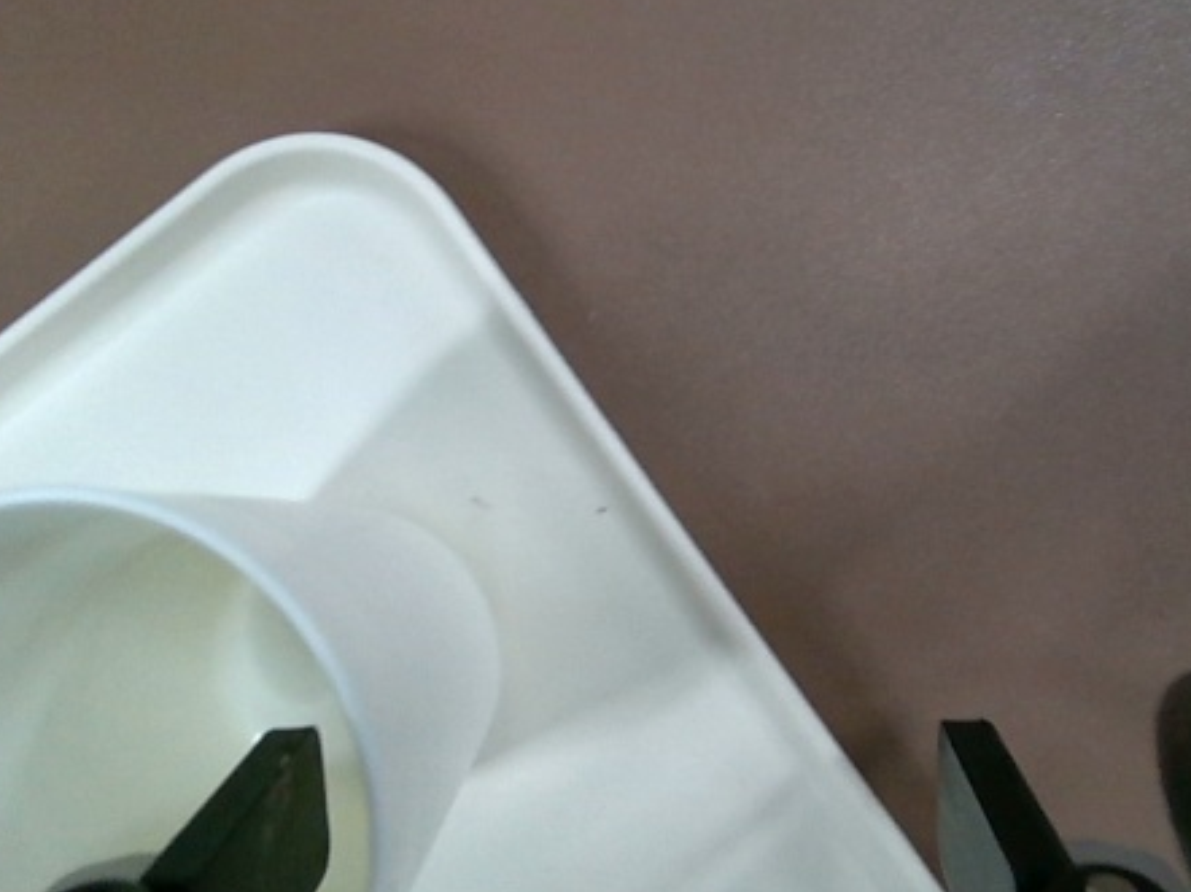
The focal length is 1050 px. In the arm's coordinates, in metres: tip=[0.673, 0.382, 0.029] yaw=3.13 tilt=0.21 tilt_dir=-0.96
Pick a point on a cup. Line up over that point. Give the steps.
Cup: pixel (60, 664)
Spot straight below the gripper: (659, 689)
Gap right in the picture ≈ -0.088 m
Gap up in the picture ≈ 0.014 m
Picture right, in the arm's axes = (cos(yaw), sin(yaw)) = (cos(3.13), sin(3.13)) = (-1.000, 0.012)
Picture up, in the arm's axes = (-sin(yaw), cos(yaw)) = (-0.012, -1.000)
Move = gap right × picture right + gap up × picture up = -0.088 × (-1.000, 0.012) + 0.014 × (-0.012, -1.000) = (0.088, -0.015) m
Goal = tip + move = (0.673, 0.382) + (0.088, -0.015) = (0.761, 0.367) m
Distance to move = √(0.088² + (-0.015)²) = 0.089 m
Lined up before the move (within 0.02 m)? 0.089 ≥ 0.02, so no
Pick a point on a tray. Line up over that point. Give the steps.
Tray: pixel (305, 330)
Spot straight below the gripper: (659, 689)
Gap right in the picture ≈ -0.068 m
Gap up in the picture ≈ 0.068 m
Picture right, in the arm's axes = (cos(yaw), sin(yaw)) = (cos(3.13), sin(3.13)) = (-1.000, 0.012)
Picture up, in the arm's axes = (-sin(yaw), cos(yaw)) = (-0.012, -1.000)
Move = gap right × picture right + gap up × picture up = -0.068 × (-1.000, 0.012) + 0.068 × (-0.012, -1.000) = (0.067, -0.069) m
Goal = tip + move = (0.673, 0.382) + (0.067, -0.069) = (0.740, 0.313) m
Distance to move = √(0.067² + (-0.069)²) = 0.096 m
Lined up before the move (within 0.02 m)? 0.096 ≥ 0.02, so no
